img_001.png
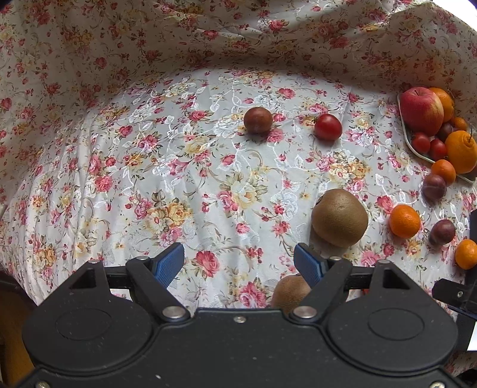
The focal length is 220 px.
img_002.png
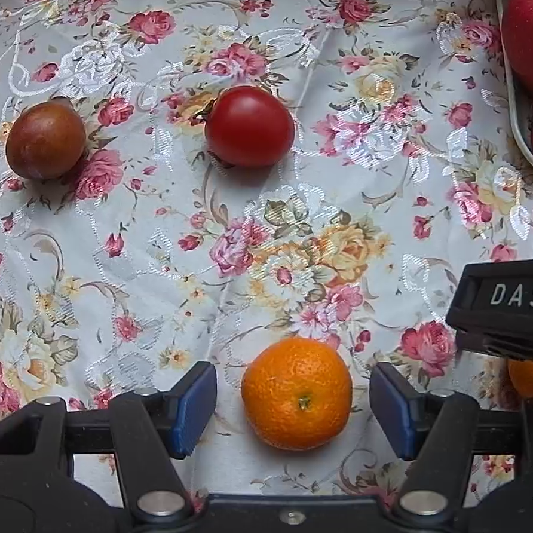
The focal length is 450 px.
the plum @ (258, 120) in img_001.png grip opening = 3.5 cm.
